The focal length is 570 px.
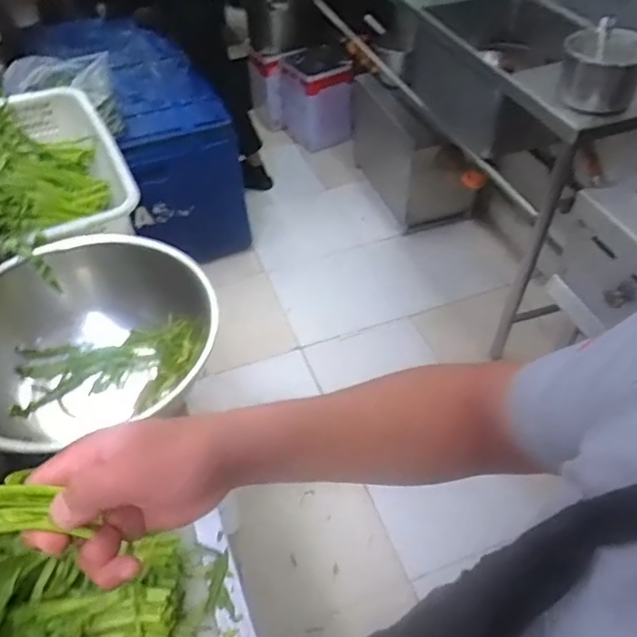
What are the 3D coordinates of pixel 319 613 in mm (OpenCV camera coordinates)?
(2, 688, 1314)

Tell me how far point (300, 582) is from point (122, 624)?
91.4 cm

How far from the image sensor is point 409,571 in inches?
52.89

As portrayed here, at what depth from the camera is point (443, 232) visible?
2.167m

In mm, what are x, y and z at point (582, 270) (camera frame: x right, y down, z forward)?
(538, -98, 1174)

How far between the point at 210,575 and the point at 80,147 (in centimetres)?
80.1

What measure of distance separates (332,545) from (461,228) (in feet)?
4.141

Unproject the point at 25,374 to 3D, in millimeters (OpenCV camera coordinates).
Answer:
(-392, 76, 768)

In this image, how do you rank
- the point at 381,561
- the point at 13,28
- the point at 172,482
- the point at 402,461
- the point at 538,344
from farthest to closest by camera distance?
the point at 13,28, the point at 538,344, the point at 381,561, the point at 402,461, the point at 172,482

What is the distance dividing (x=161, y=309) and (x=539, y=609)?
0.648m

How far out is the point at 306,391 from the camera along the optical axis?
6.072 ft

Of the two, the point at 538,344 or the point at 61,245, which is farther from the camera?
the point at 538,344

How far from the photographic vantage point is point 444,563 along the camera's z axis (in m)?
1.310

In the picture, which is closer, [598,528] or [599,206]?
[598,528]

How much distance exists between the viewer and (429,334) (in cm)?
196.0

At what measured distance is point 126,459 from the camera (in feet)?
1.041

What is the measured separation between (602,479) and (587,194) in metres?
1.017

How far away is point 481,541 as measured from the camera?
1.292 meters

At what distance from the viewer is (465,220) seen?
84.94 inches

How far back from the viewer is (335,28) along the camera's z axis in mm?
2261

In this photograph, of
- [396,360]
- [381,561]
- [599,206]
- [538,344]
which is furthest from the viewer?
[396,360]

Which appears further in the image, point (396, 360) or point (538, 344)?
point (396, 360)

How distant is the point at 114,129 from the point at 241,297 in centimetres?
68.3
